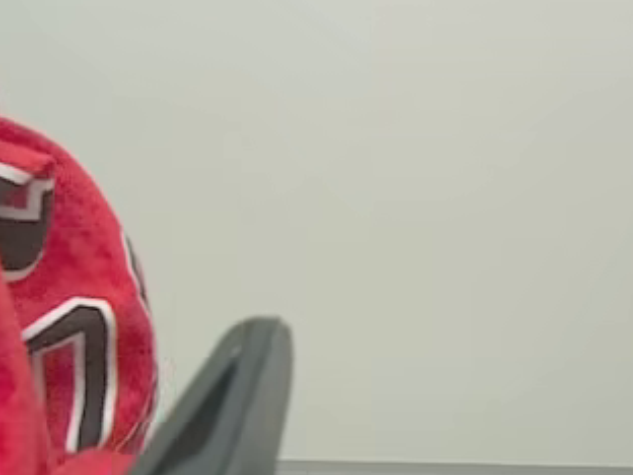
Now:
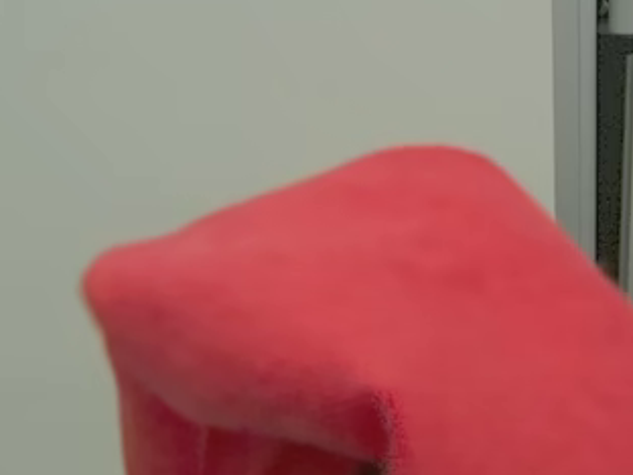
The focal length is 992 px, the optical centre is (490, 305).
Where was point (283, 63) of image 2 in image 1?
out of view
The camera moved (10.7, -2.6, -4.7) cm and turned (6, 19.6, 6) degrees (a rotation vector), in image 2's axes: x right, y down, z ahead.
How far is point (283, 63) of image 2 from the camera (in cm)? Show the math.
Match in image 1: out of view, so can't triangulate
Estimated depth ≈ 63.5 cm
